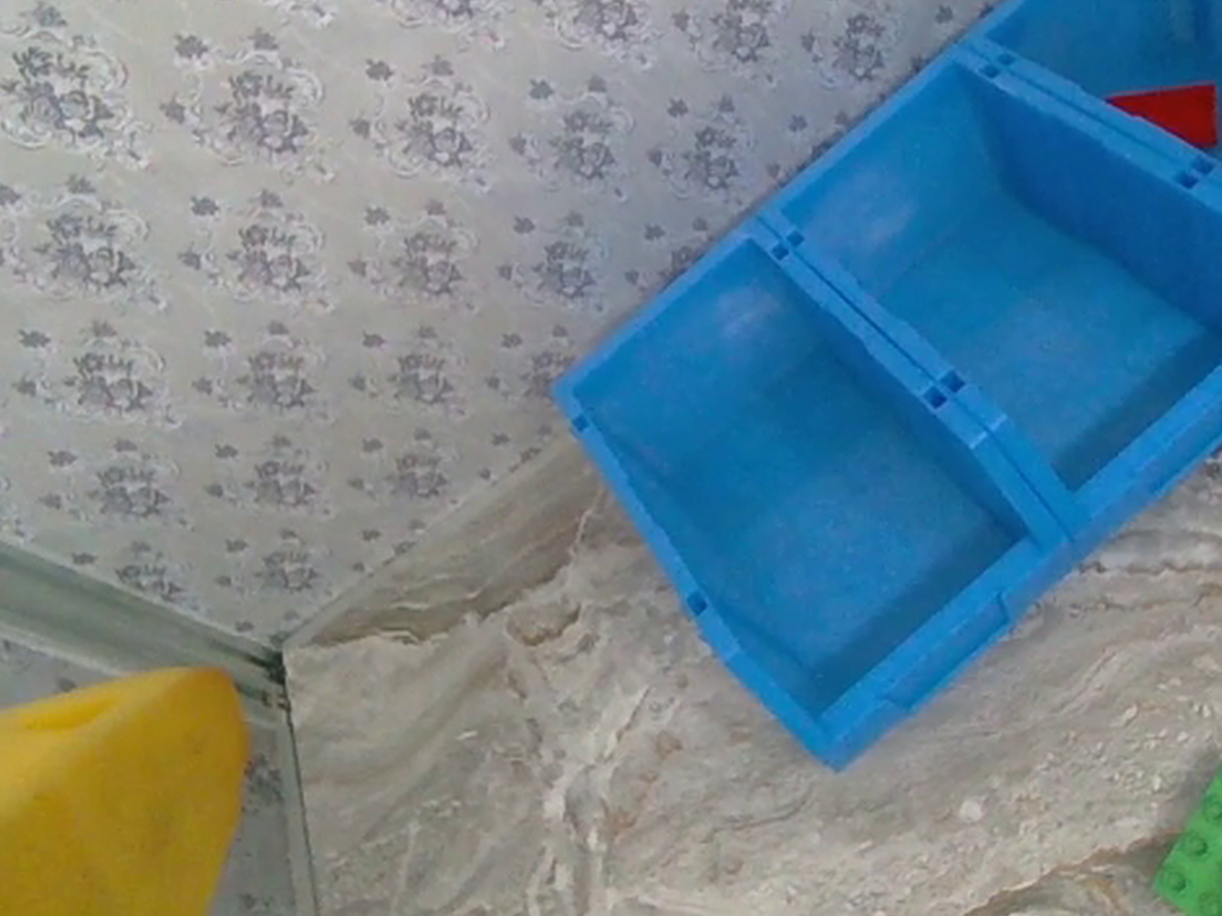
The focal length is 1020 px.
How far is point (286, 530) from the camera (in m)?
0.686
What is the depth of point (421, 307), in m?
0.622
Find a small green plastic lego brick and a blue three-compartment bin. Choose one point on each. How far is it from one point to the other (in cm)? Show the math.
Small green plastic lego brick: at (1212, 873), depth ≈ 39.6 cm
Blue three-compartment bin: at (1015, 302), depth ≈ 60.1 cm
Offset across the image ≈ 23.2 cm
Depth offset = 60.1 − 39.6 = 20.5 cm
Distance = √(offset across the image² + depth offset²) = √(23.2² + 20.5²) = 31.0 cm
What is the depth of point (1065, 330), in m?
0.576
